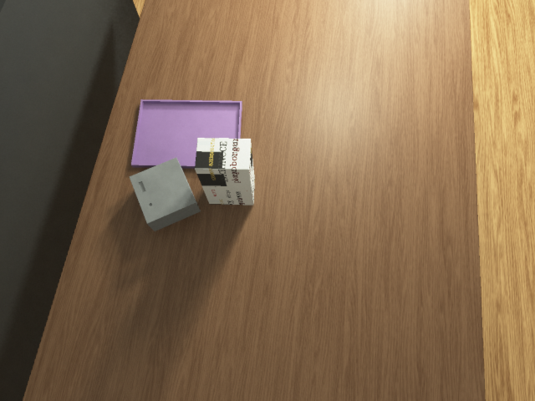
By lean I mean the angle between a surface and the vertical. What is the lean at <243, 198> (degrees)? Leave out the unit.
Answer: 0
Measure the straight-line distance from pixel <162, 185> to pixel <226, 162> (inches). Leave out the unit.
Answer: 8
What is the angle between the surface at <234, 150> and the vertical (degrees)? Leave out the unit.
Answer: 90
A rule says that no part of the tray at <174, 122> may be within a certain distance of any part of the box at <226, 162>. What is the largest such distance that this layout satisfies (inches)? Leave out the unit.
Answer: 1
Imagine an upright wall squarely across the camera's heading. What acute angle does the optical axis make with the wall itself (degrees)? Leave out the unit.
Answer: 20
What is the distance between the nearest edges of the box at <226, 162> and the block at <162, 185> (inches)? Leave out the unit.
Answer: 1
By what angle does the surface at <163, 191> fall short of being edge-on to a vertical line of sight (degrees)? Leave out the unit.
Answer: 90
